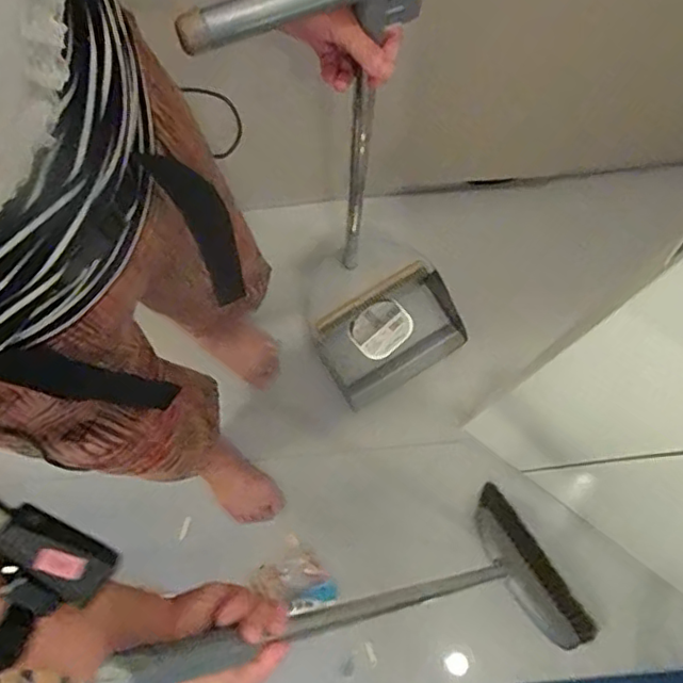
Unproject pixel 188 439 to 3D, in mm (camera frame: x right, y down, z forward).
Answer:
(-205, 131, 863)

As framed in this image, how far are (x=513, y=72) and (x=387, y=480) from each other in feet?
2.554

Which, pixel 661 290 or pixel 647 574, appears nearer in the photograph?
pixel 661 290

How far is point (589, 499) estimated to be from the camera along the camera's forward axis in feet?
3.650

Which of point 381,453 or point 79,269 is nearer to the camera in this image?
point 79,269

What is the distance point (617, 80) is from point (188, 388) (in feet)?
2.516

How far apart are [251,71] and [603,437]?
0.704m

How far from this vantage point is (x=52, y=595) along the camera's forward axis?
393 mm

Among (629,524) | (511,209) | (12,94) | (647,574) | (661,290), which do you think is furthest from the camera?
(511,209)

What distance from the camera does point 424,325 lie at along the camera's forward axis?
131.9 centimetres

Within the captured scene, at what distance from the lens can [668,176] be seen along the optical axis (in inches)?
44.24

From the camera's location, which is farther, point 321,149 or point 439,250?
point 439,250

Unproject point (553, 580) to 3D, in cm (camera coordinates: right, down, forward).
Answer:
(38.7, 43.3, 117.4)

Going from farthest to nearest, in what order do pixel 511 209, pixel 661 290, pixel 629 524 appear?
pixel 511 209, pixel 629 524, pixel 661 290

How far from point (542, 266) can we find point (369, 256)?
1.254ft

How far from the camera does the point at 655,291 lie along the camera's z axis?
1.225ft

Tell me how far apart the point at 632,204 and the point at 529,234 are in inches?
8.19

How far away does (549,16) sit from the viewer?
0.874 m

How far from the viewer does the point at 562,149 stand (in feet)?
3.771

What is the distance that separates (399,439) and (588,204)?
0.603 m

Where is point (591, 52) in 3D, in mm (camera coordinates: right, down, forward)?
(357, -410, 893)

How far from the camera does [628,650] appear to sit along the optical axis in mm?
1181

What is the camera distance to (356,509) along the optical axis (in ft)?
4.172
